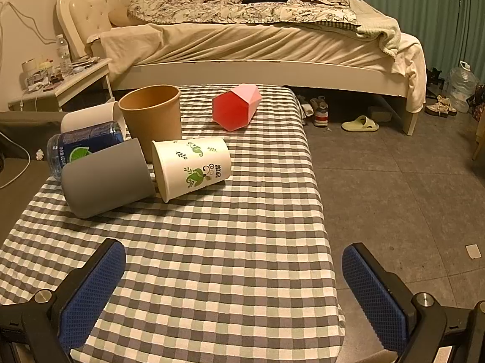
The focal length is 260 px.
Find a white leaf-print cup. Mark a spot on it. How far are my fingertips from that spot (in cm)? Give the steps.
Where the fingertips would meet: pixel (237, 238), depth ≈ 12.9 cm
White leaf-print cup: pixel (193, 166), depth ≈ 27.5 cm
Ahead = object depth − fingertip depth = 27.5 − 12.9 = 14.6 cm
Right of the fingertips ≈ -4.5 cm
Down from the fingertips ≈ -3.7 cm
Straight-line distance = √(ahead² + right² + down²) = √(14.6² + (-4.5)² + (-3.7)²) = 15.7 cm
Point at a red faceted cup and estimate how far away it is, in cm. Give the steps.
Pixel: (235, 105)
Opposite edges: (229, 90), (246, 125)
Size in pixels = √((246 − 229)² + (125 − 90)²) = 39 px
Actual size ≈ 6.2 cm
Distance = focal length × actual size / size in pixels = 260 × 6.2 / 39 = 41.3 cm
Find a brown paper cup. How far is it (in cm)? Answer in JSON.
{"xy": [151, 116], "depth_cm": 31.4}
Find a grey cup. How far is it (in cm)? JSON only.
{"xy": [107, 179], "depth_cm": 25.4}
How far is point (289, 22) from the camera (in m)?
1.149
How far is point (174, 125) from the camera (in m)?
0.349
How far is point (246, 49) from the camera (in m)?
1.229
